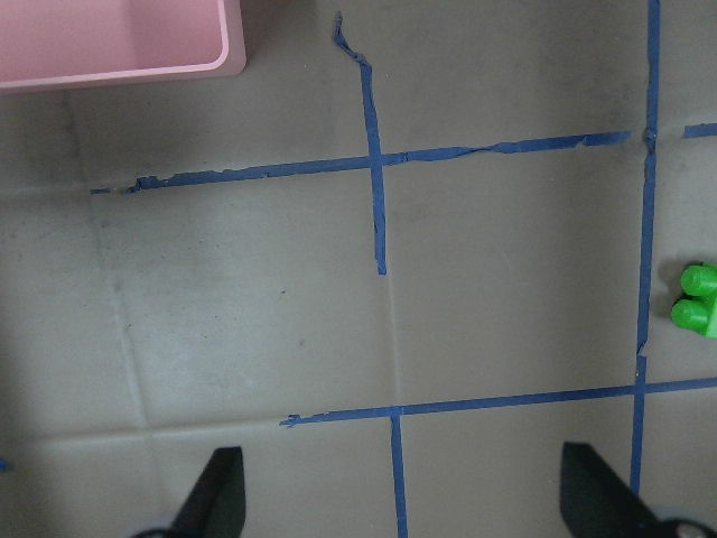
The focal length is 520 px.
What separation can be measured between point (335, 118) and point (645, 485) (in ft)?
1.562

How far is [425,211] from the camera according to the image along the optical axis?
0.461 meters

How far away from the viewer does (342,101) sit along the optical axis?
1.435 feet

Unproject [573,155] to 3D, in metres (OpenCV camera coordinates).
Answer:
(0.183, -0.098, 0.450)

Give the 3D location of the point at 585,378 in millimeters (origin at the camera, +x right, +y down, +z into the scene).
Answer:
(215, 105, 500)

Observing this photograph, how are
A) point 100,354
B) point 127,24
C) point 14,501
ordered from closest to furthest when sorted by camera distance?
point 127,24 → point 100,354 → point 14,501

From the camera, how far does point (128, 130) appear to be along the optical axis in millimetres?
442

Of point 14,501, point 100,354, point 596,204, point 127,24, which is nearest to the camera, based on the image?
point 127,24

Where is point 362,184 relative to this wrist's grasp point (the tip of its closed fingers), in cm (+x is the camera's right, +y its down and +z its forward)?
(-1.0, -13.1, 29.4)

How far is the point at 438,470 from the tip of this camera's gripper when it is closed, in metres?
0.396

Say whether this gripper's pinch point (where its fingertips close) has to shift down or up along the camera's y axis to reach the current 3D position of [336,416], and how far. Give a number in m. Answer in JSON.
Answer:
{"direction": "down", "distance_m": 0.086}

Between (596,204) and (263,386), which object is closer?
(596,204)

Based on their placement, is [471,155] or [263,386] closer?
[471,155]

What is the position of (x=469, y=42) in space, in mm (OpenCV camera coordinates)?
(89, -186, 427)

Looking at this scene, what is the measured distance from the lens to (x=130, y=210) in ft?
1.505

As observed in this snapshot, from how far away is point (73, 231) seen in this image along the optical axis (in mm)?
463

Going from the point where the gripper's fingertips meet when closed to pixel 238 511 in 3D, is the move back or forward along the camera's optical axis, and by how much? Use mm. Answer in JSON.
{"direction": "back", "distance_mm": 21}

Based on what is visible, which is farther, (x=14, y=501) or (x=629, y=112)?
(x=14, y=501)

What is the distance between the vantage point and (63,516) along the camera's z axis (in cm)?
53.3

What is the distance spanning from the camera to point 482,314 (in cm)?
48.4

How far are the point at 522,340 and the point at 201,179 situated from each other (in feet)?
1.072

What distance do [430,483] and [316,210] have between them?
0.298m

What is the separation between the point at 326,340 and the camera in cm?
48.9

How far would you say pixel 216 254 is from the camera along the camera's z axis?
1.539 ft

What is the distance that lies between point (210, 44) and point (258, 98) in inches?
2.19

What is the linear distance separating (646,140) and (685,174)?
0.156 ft

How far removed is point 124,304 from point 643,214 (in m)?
0.476
